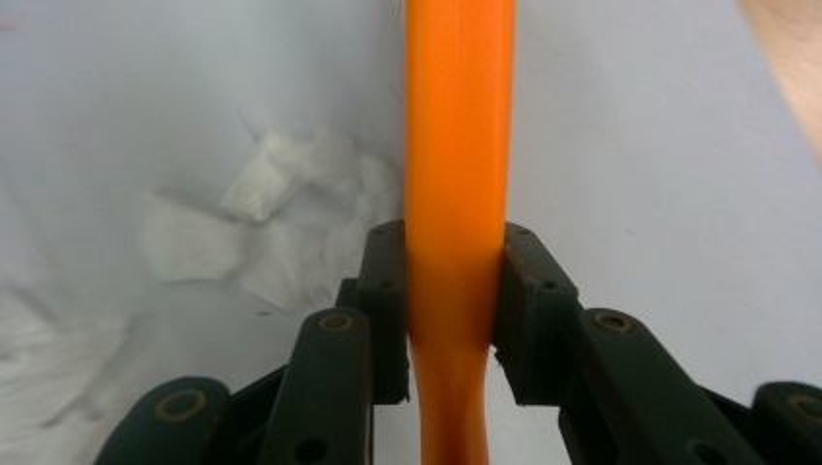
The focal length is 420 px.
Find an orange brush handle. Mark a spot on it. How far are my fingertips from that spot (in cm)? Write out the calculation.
Where the fingertips would meet: at (443, 256), depth ≈ 11.2 cm
Orange brush handle: at (460, 30), depth ≈ 7.9 cm
Forward = object depth − fingertip depth = 7.9 − 11.2 = -3.3 cm
Right of the fingertips ≈ 0.1 cm
Down from the fingertips ≈ -4.4 cm
Straight-line distance = √(forward² + right² + down²) = √((-3.3)² + 0.1² + (-4.4)²) = 5.5 cm
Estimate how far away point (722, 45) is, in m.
0.188
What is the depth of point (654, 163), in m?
0.180
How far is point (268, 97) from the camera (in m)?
0.157
